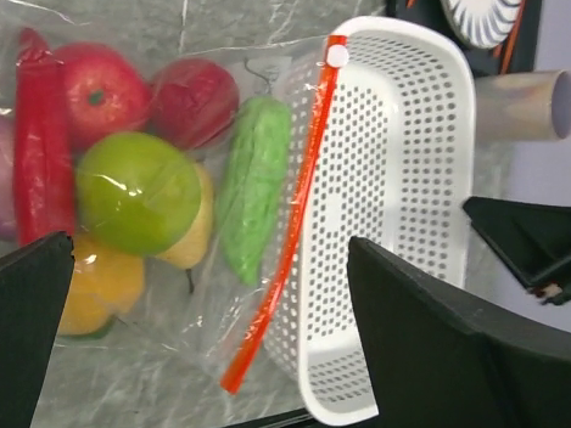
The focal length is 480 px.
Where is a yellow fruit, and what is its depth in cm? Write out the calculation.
Location: (190, 247)
Edges: (176, 265), (211, 182)
Size in the image = √((211 − 176)² + (265 − 182)²) = 90 px
Real size ≈ 6.4 cm
Distance = focal length × real size / size in the image = 480 × 6.4 / 90 = 34.1 cm
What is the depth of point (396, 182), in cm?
55.2
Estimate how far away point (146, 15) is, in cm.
37.1
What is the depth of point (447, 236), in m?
0.515
